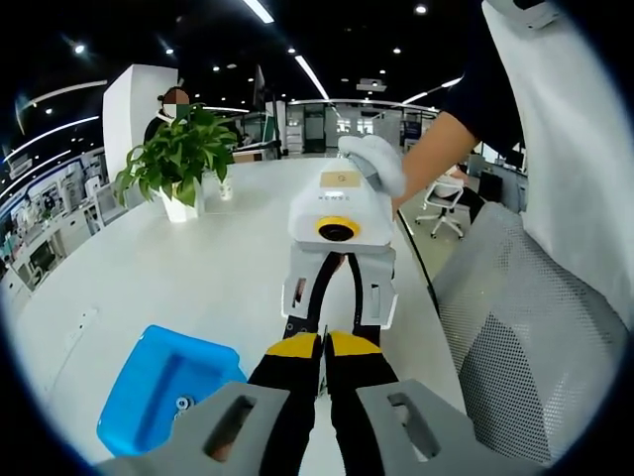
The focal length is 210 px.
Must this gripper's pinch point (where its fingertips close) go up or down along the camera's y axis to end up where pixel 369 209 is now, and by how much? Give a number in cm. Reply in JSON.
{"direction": "up", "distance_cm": 7.7}

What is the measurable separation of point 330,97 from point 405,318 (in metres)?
5.976

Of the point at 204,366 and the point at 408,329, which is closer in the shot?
the point at 204,366

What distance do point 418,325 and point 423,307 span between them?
0.111 feet

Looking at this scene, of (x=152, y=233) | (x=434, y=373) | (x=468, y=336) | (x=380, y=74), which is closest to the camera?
(x=434, y=373)

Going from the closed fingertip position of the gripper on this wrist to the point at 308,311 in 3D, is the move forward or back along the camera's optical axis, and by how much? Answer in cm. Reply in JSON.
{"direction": "forward", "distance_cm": 4.8}

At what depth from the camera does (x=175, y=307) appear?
25.1 cm

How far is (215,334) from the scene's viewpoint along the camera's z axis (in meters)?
0.220

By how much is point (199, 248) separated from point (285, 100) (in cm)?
566.3

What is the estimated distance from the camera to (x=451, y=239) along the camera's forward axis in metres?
1.879

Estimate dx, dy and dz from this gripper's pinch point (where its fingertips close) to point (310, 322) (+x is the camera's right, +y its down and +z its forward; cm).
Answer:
(-1.2, 0.8, 4.4)

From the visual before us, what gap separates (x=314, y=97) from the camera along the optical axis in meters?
4.713

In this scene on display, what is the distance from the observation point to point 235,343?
8.36 inches

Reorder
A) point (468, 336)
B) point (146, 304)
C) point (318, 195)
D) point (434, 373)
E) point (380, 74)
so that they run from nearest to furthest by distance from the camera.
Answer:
point (318, 195), point (434, 373), point (468, 336), point (146, 304), point (380, 74)

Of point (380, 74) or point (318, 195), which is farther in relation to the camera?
point (380, 74)

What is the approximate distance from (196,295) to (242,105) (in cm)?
576.4

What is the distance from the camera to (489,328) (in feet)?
0.555

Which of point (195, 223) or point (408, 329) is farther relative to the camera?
point (195, 223)

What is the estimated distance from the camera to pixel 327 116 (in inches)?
193.38

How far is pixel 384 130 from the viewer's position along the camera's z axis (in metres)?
5.178

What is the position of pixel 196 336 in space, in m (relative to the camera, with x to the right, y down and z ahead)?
(-0.159, 0.123, 0.213)

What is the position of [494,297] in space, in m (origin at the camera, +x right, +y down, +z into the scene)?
(0.207, 0.068, 0.179)

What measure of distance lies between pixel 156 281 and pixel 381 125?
6163mm

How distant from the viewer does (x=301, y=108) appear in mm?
4808

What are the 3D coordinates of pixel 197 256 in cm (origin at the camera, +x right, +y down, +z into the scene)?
(-25.4, 3.3, 37.8)

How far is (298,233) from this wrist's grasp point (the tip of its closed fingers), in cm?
7.5

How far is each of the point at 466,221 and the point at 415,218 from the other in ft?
2.358
